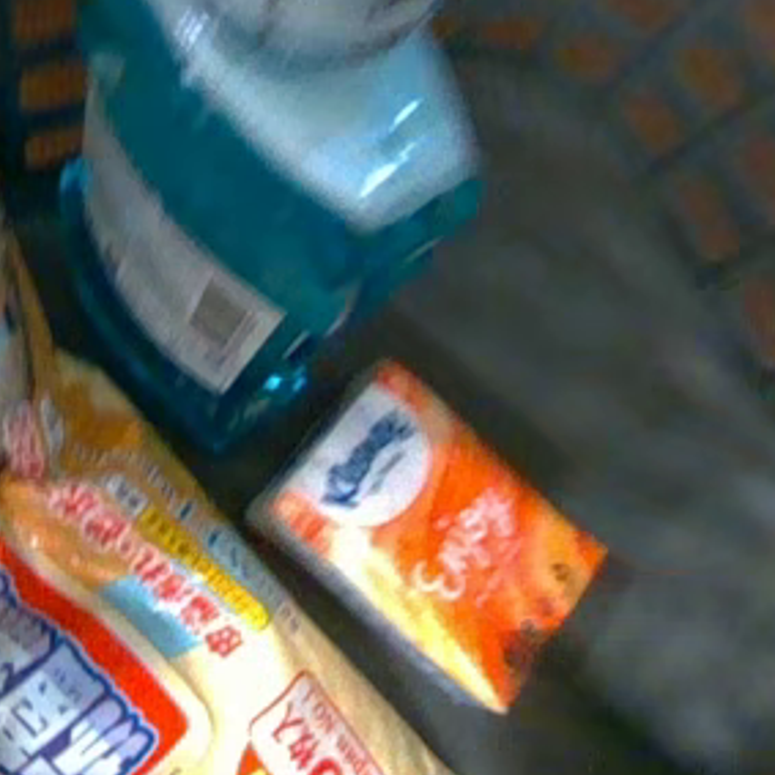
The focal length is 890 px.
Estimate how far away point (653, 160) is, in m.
0.261
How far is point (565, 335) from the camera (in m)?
0.259
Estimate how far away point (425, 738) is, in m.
0.224
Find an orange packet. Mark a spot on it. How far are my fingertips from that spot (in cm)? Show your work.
Where the fingertips would meet: pixel (250, 683), depth: about 9.5 cm
Orange packet: pixel (412, 518), depth: about 20.9 cm
Forward = object depth - fingertip depth = 20.9 - 9.5 = 11.4 cm
Right of the fingertips: about 3.7 cm
Down from the fingertips: about 0.2 cm
Total distance = sqrt(forward^2 + right^2 + down^2) = sqrt(11.4^2 + 3.7^2 + 0.2^2) = 12.0 cm
